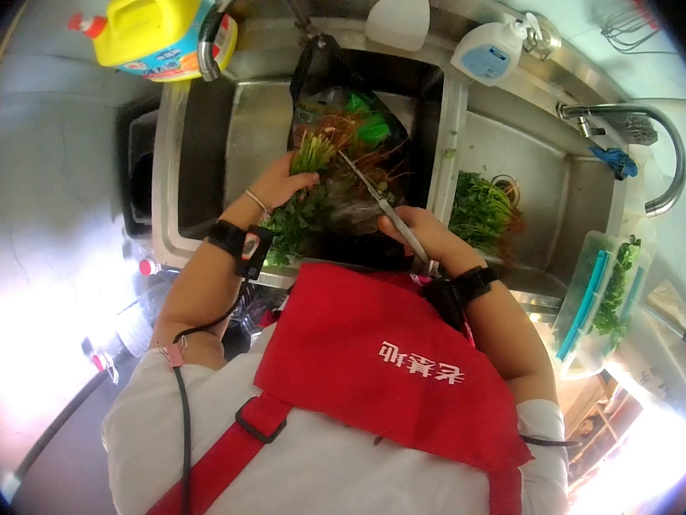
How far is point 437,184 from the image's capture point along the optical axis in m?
0.441

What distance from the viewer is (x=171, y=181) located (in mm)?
454

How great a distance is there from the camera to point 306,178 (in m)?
0.383

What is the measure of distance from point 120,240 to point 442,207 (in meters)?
1.194

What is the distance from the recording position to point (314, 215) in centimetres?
47.9

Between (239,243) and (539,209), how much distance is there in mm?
818

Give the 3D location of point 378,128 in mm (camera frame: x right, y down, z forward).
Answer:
(70, -252, 468)

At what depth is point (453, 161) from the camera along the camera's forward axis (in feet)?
1.396

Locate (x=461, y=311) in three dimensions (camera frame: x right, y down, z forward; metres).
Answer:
(0.165, 0.074, 0.334)

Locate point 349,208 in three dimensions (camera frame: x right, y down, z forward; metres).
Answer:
(0.011, -0.089, 0.478)

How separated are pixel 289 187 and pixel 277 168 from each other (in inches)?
1.42

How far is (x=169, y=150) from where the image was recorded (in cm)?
43.1

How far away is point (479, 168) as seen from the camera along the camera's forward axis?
0.636 m

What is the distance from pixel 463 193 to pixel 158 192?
27.79 inches

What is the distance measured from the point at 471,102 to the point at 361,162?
20.11 inches

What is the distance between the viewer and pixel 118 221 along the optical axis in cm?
79.7

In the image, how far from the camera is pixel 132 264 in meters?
0.842
